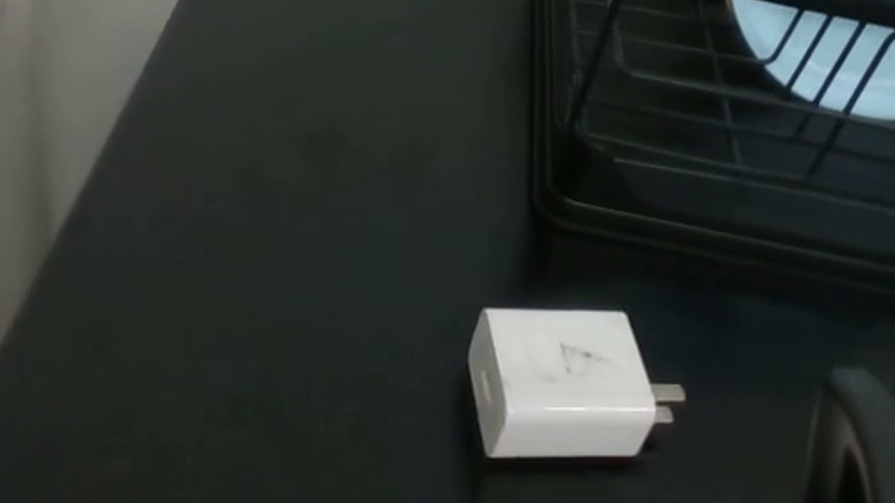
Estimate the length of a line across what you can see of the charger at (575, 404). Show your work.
Real span ~ 5.1 cm
Edge pixels: (575, 310), (575, 457)
Apparent span = 457 - 310 = 147 px
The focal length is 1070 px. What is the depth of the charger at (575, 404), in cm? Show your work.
Distance from the camera = focal length * real span / apparent span = 1070 * 5.1 / 147 = 37.1 cm
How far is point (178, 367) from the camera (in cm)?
36.3
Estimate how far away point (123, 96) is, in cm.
78.5
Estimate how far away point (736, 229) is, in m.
0.467
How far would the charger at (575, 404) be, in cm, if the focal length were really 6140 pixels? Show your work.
Distance from the camera = focal length * real span / apparent span = 6140 * 5.1 / 147 = 213.0 cm
